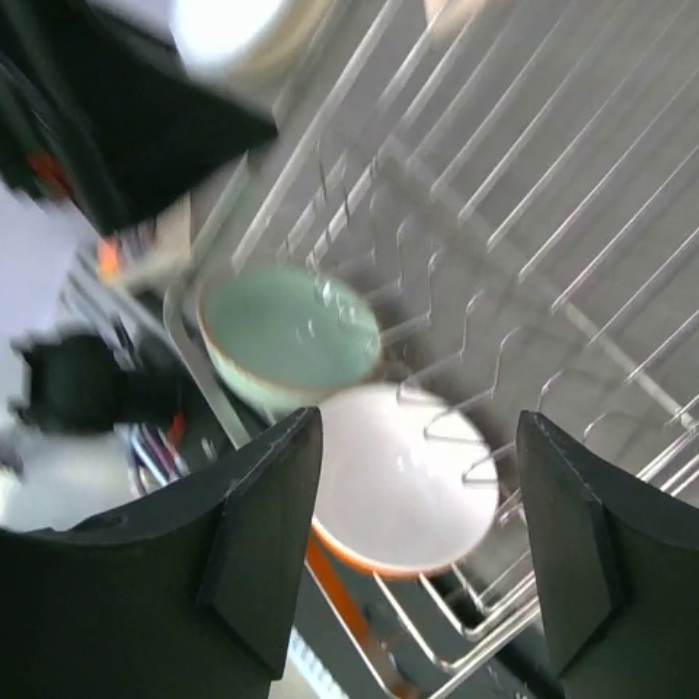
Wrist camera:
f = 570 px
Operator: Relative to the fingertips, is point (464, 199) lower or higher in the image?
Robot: higher
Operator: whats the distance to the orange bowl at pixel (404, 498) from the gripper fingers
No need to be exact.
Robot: 7in
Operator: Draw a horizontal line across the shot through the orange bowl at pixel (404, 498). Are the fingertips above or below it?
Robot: above
